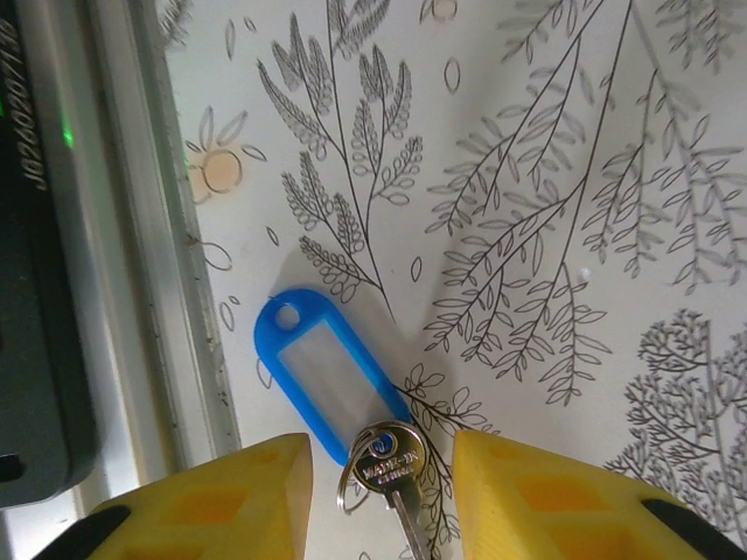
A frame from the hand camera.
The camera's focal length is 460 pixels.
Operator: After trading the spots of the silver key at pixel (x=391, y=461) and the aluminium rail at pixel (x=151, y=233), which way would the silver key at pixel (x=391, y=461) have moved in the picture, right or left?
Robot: Left.
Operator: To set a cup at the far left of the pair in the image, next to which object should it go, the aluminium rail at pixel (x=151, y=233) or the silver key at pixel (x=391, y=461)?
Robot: The aluminium rail.
